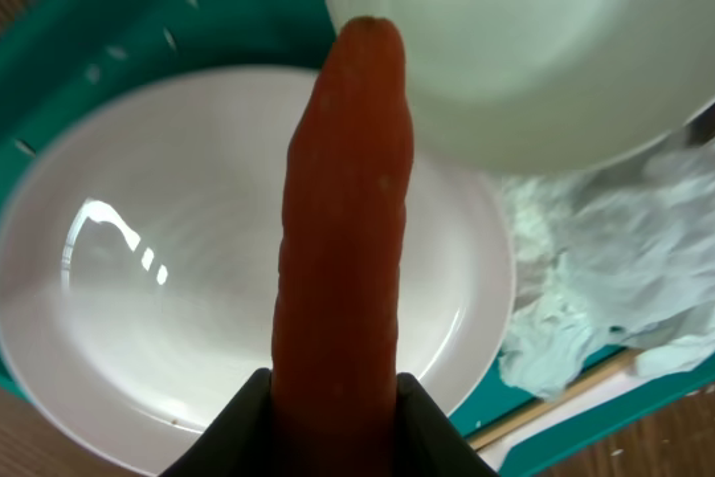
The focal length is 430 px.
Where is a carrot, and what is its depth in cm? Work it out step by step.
Location: (334, 382)
Opposite edges: (282, 241), (401, 250)
Size in the image = √((401 − 282)² + (250 − 241)²) = 119 px
Physical size ≈ 2.1 cm
Distance from the camera = focal length × physical size ÷ size in the image = 430 × 2.1 ÷ 119 = 7.6 cm
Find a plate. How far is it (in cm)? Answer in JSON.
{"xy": [134, 280], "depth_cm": 16.4}
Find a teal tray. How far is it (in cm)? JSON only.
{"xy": [89, 48], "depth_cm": 12.7}
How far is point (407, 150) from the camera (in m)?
0.076
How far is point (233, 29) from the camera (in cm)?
13.2
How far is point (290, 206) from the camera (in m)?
0.077
